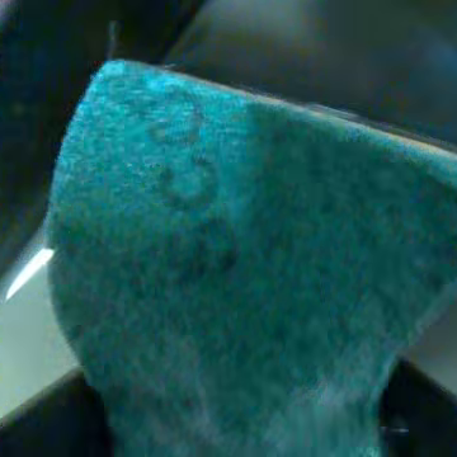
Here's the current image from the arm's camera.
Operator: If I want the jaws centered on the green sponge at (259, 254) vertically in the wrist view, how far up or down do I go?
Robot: Up: 3.8 cm
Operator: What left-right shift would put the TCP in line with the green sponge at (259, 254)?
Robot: Right: 0.3 cm
